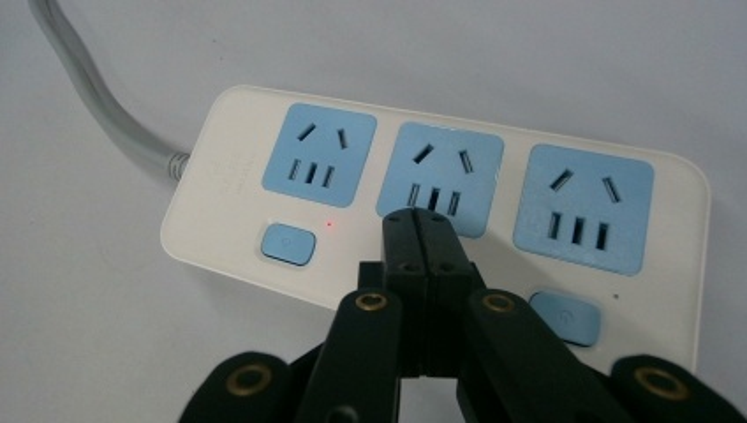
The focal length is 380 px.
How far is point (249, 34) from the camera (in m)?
0.191
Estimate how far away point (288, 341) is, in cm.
14.3
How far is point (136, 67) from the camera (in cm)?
20.1
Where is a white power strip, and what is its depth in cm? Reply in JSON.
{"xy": [582, 228], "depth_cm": 10.7}
